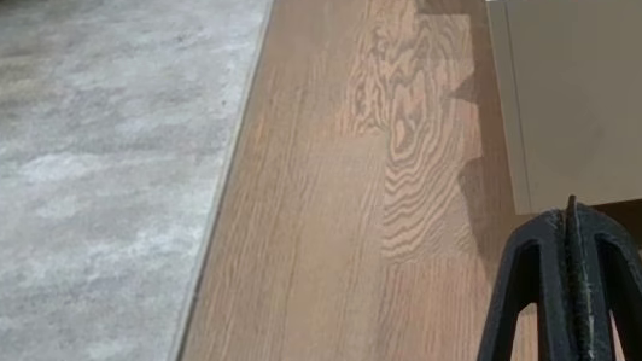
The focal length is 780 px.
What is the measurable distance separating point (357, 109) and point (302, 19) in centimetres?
37.5

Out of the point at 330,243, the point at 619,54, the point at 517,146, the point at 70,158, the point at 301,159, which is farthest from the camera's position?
the point at 70,158

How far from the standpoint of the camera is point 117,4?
1943 millimetres

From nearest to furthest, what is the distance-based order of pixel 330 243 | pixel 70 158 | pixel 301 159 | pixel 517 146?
pixel 517 146 → pixel 330 243 → pixel 301 159 → pixel 70 158

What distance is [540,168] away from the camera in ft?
2.951

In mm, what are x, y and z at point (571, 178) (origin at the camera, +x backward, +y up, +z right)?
(-904, 7, 297)

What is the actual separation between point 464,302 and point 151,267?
48.2 cm

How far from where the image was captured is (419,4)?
1.650 meters

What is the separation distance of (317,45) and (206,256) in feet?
1.901

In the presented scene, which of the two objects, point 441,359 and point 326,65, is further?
point 326,65

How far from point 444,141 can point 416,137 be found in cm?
5.0

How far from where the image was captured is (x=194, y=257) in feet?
3.965

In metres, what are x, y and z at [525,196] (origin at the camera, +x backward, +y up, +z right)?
(-0.934, -0.016, 0.247)

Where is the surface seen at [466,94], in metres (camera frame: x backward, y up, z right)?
(-1.363, 0.154, 0.251)

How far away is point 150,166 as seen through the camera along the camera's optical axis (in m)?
1.420

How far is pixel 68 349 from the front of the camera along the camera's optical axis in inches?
44.50

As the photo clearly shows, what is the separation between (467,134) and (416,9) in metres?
0.453

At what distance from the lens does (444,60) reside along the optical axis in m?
1.468

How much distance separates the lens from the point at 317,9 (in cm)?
172.7

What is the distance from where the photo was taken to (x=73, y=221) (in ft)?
4.437

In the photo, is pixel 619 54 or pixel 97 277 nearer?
pixel 619 54

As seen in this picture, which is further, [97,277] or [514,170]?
[97,277]

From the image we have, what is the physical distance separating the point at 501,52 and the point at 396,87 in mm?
626
